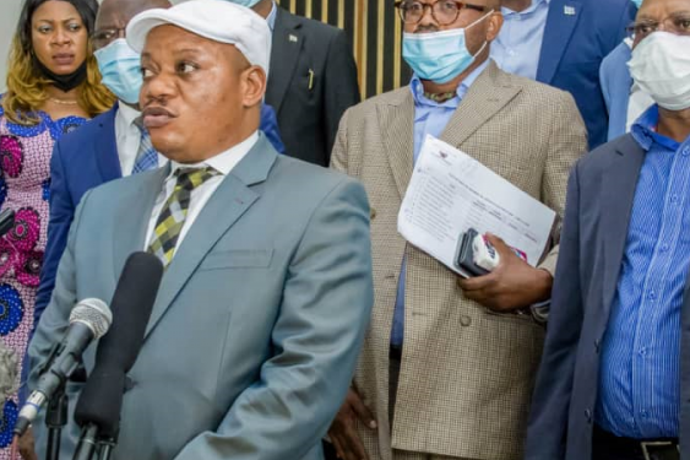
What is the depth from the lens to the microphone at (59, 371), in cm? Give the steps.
Edges: (109, 308), (13, 430)
Real size across the line of sight ≈ 20.3 cm
Size in pixels = sqrt((109 - 13)^2 + (430 - 308)^2) = 155 px
Focal length ≈ 1170 px
Distance from the camera = focal length * real size / size in pixels = 1170 * 20.3 / 155 = 153.2 cm
